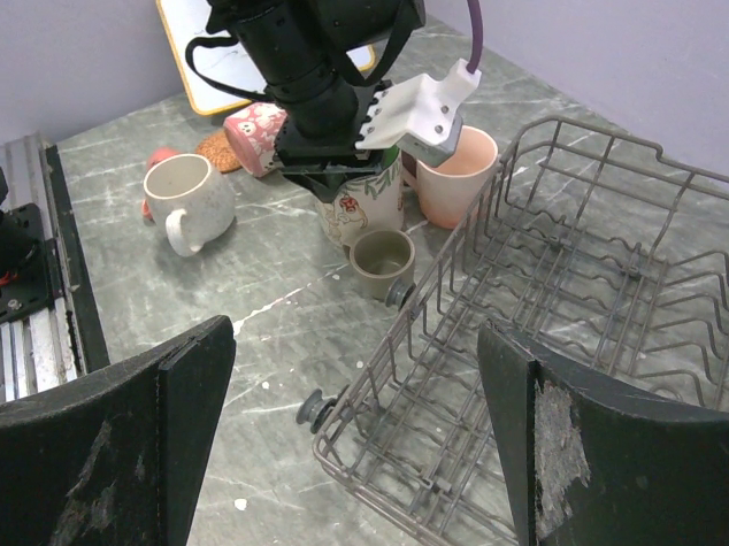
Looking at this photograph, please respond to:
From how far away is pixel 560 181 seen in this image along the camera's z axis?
1.848 feet

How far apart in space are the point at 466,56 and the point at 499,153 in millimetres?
254

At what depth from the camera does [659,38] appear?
1.673ft

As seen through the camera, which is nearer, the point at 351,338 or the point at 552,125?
the point at 351,338

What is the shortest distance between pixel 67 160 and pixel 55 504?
801 mm

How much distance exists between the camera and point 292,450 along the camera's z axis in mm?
408

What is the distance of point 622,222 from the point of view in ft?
1.687

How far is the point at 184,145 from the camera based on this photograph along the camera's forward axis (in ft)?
2.292

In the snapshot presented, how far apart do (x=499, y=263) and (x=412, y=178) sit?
151 mm

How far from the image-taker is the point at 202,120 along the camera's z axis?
73.4cm

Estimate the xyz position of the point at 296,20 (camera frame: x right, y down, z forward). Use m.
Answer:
(-0.044, -0.162, 0.287)

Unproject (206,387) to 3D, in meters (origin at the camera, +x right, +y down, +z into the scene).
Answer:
(-0.043, 0.031, 0.123)

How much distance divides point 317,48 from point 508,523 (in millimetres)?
381

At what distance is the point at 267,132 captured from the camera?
57.3cm

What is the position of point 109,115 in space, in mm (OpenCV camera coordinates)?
(-446, -276, 791)

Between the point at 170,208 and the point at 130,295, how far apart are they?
12.0 cm

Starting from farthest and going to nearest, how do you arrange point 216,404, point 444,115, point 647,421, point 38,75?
point 38,75 > point 444,115 > point 216,404 > point 647,421

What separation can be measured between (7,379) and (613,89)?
81.0 cm

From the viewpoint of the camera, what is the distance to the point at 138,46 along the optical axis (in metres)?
0.740

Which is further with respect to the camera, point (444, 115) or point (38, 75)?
point (38, 75)

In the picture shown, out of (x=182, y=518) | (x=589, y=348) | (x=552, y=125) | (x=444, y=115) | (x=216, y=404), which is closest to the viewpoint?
(x=182, y=518)

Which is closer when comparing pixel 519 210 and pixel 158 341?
pixel 158 341

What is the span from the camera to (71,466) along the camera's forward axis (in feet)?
0.225
